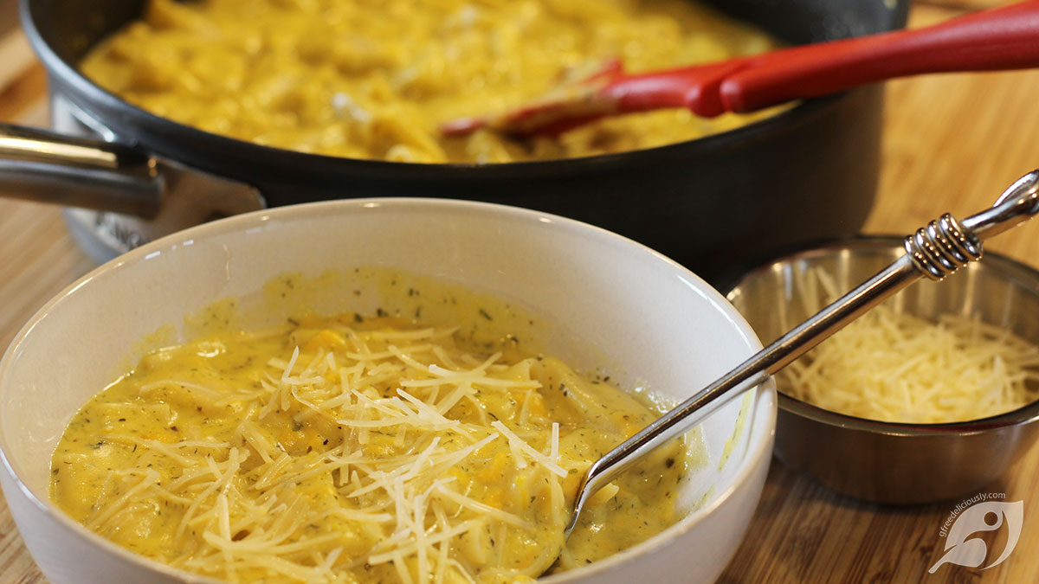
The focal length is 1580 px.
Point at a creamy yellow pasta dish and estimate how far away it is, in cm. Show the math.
Pixel: (358, 458)
Edge pixels: (56, 453), (685, 469)
Size in pixels = √((685 - 56)² + (469 - 453)²) = 629 px
True size ≈ 12.3 cm
Depth = focal length · true size / size in pixels = 1580 · 12.3 / 629 = 30.9 cm
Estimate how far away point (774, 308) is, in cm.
39.8
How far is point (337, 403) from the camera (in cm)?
31.6
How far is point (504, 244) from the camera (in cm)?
35.5
